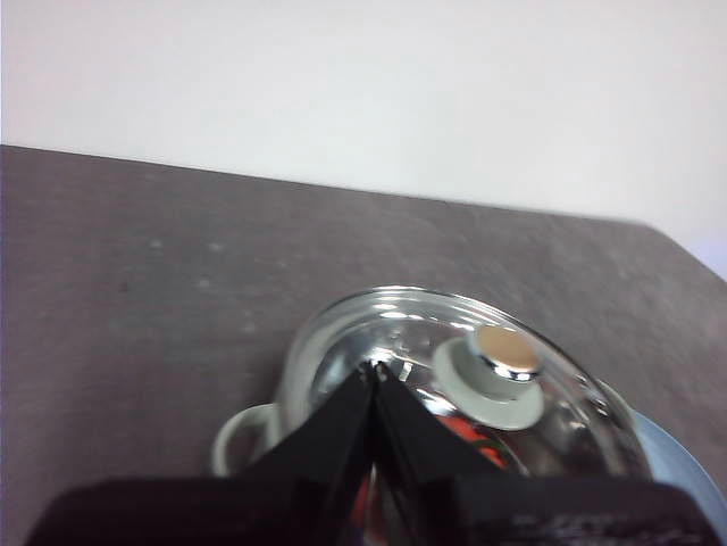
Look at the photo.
what is distance of the spot at x=88, y=276 to the camera
Use m. A rough figure will do.
About 0.52 m from the camera.
Depth of the spot at x=633, y=74 from the viewer? Use m. A rough figure will do.
It's about 0.87 m away.
Find the depth of the spot at x=707, y=355. Use m. A rough figure will do.
0.75 m from the camera.
camera to the spot at x=164, y=183 distance pls
Use m. A rough figure will do.
Estimated at 0.69 m.
distance camera the spot at x=55, y=328
Use m. A rough figure will do.
That's 0.45 m.
Along the viewing direction, how far away is the spot at x=386, y=472? Use m. A rough figure will do.
Its depth is about 0.10 m.
